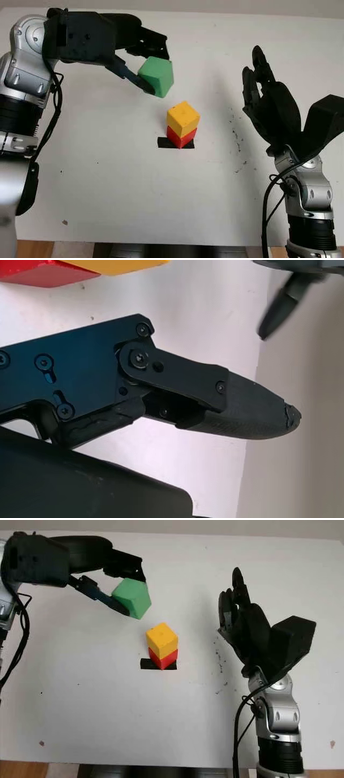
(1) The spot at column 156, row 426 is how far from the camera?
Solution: Around 37.8 cm
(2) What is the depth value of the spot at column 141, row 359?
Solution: Around 9.2 cm
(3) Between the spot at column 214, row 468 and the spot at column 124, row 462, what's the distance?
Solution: Around 25.7 cm
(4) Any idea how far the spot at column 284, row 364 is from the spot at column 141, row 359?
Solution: Around 92.0 cm
